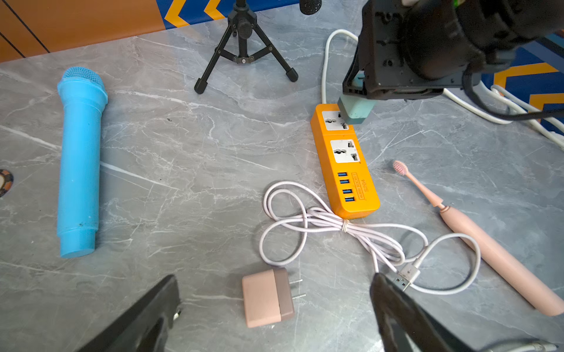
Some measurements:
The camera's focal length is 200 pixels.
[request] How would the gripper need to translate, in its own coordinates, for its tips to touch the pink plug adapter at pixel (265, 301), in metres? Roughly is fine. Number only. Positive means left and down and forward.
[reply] [0.01, 0.10, 0.05]
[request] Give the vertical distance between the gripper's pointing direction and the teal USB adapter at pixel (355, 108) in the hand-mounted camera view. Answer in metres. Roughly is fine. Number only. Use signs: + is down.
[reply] -0.04
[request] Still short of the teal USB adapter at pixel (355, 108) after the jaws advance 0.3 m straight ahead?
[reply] no
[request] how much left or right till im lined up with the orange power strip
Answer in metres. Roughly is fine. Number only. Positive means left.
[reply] -0.09
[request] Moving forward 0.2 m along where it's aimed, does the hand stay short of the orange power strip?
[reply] no
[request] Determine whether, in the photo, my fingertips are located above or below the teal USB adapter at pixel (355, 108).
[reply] below
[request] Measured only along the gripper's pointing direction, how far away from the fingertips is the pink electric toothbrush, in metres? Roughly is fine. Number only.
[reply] 0.11
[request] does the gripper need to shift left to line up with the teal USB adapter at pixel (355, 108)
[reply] no
